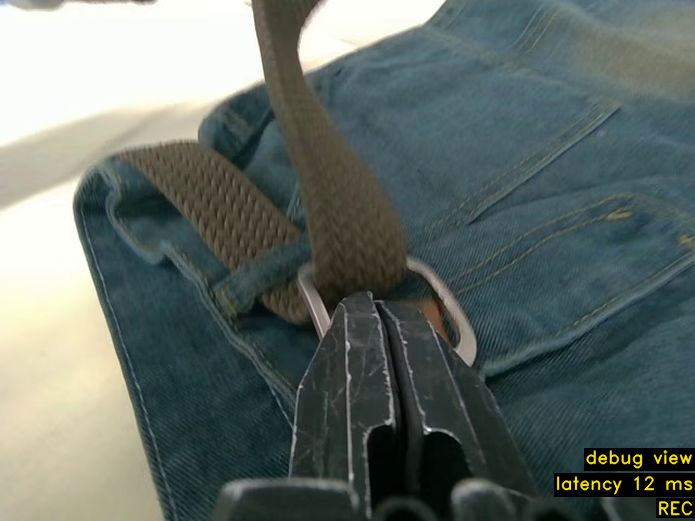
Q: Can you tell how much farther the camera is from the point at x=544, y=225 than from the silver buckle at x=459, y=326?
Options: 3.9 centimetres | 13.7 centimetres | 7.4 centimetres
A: 3.9 centimetres
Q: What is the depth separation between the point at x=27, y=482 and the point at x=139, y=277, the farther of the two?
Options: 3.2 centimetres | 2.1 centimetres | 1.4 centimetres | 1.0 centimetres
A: 3.2 centimetres
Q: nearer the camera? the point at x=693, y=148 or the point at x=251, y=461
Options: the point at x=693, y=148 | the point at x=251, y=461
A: the point at x=251, y=461
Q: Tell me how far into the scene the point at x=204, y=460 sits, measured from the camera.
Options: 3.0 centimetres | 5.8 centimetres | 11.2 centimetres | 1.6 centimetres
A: 11.2 centimetres
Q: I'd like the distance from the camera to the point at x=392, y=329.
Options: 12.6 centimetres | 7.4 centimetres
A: 7.4 centimetres
